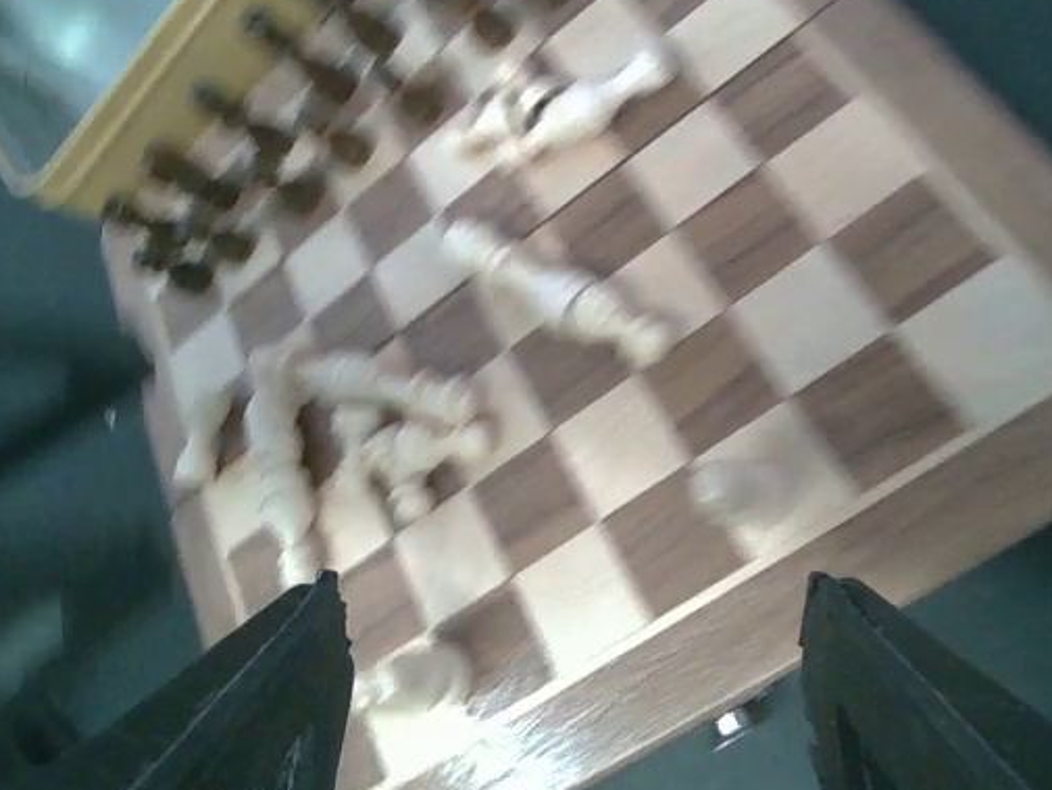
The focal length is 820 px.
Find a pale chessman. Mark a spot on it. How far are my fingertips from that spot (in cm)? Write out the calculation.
Where the fingertips would meet: pixel (575, 624), depth ≈ 9.6 cm
Pale chessman: pixel (530, 113), depth ≈ 25.2 cm
Ahead = object depth - fingertip depth = 25.2 - 9.6 = 15.6 cm
Right of the fingertips ≈ -1.0 cm
Down from the fingertips ≈ -10.3 cm
Total distance = √(ahead² + right² + down²) = √(15.6² + (-1.0)² + (-10.3)²) = 18.7 cm
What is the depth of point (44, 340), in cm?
15.1
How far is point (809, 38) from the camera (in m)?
0.232
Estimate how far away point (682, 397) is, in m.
0.222
